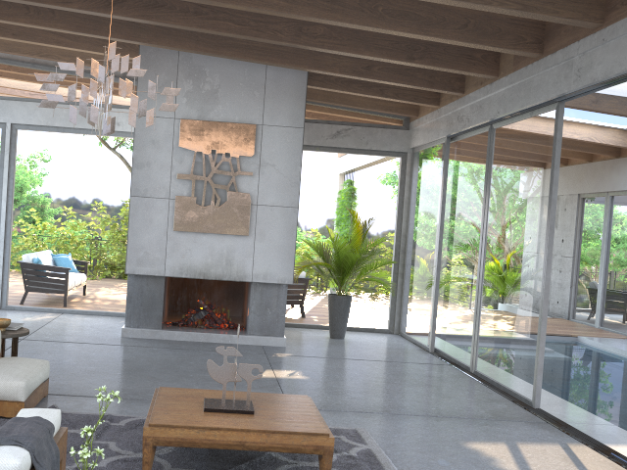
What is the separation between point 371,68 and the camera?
33.0 feet

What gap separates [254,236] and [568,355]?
4952 mm

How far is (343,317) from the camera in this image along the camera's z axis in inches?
463

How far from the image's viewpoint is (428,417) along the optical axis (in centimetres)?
712

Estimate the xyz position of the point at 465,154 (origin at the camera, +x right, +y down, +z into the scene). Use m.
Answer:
(1.81, -0.96, 10.55)

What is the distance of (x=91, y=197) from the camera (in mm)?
12400

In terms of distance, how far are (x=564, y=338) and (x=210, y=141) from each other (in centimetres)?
728

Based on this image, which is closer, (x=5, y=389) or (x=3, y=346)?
(x=5, y=389)

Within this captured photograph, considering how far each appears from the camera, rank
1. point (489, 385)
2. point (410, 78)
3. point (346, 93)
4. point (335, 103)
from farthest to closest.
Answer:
point (335, 103)
point (346, 93)
point (410, 78)
point (489, 385)

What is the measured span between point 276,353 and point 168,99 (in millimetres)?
5465

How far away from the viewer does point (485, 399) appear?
8.17 meters

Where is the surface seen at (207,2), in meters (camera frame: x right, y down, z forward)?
(-0.93, -2.03, 7.58)

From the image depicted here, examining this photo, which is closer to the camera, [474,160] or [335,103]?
[474,160]

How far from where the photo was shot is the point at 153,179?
10387 mm

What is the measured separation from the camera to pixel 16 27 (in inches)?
418

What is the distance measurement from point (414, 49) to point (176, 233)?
3.58 m

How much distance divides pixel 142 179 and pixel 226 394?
525 cm

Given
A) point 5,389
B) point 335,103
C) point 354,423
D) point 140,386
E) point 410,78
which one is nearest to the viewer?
point 5,389

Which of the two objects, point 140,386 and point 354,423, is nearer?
point 354,423

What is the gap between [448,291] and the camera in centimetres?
1085

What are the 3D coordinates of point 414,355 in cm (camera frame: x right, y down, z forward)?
(124, 148, 1072)

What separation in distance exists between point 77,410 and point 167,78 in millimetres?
5168

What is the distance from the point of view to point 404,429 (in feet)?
21.7
